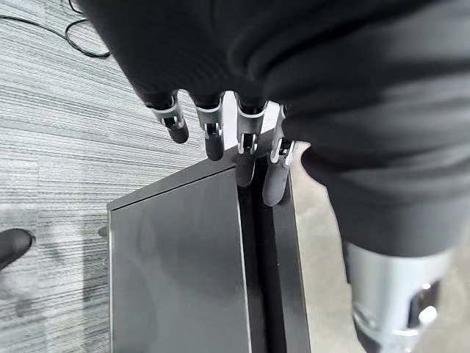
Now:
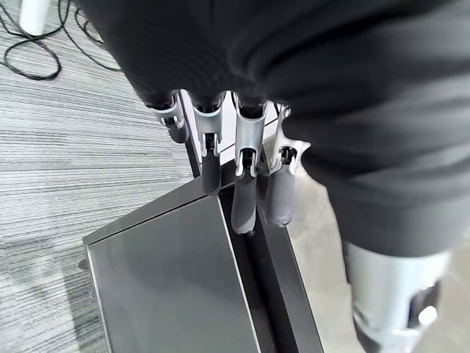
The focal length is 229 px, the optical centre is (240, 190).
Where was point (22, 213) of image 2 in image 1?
[57, 174]
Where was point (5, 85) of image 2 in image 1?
[63, 57]
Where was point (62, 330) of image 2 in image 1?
[72, 288]
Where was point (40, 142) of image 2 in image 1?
[84, 113]
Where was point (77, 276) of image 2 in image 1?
[95, 242]
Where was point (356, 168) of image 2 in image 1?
on the gripper
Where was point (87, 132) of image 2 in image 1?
[127, 111]
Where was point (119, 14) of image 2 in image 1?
on the gripper
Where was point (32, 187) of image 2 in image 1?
[71, 153]
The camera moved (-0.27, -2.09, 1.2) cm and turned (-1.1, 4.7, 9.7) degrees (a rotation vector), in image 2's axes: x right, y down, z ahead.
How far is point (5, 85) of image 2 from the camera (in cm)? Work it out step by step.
Same point in image 1: (63, 57)
Lens distortion: small
Corrected for the turn = (63, 57) rotated by (1.1, -4.7, -9.7) degrees = (6, 77)
Disparity in y = 77 - 85 = -8 px, too small to triangulate
Estimated depth ≈ 54.8 cm
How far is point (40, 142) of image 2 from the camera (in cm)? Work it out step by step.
Same point in image 1: (84, 113)
Lens distortion: small
Corrected for the turn = (84, 113) rotated by (1.1, -4.7, -9.7) degrees = (42, 134)
Disparity in y = 134 - 142 = -8 px, too small to triangulate
Estimated depth ≈ 57.9 cm
